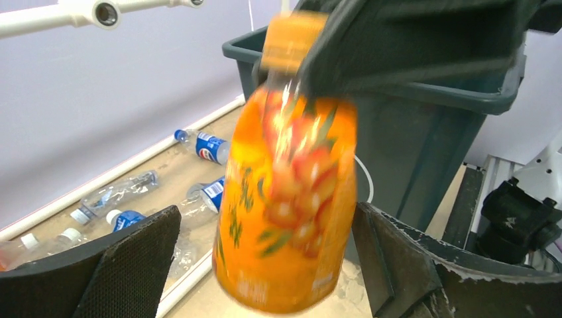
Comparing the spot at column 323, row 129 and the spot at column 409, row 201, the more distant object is the spot at column 409, row 201.
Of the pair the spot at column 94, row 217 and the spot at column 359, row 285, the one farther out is the spot at column 94, row 217.
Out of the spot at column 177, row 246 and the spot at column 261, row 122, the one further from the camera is the spot at column 177, row 246.
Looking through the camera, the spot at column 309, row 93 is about 0.103 meters away.
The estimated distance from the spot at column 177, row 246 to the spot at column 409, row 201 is 0.376 meters.
